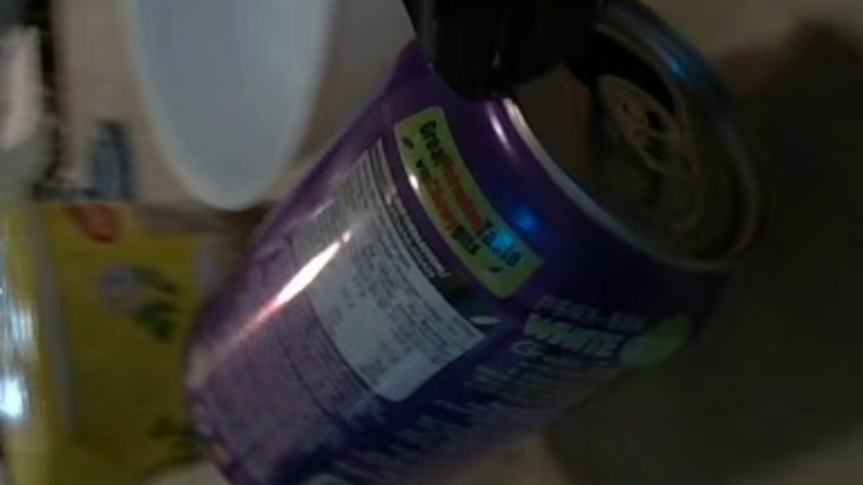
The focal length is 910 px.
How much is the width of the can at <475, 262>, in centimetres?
Somewhere near 6.1 centimetres.
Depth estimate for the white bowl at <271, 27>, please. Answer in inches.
12.0 inches or so.
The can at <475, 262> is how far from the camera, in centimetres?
12.9 centimetres from the camera.
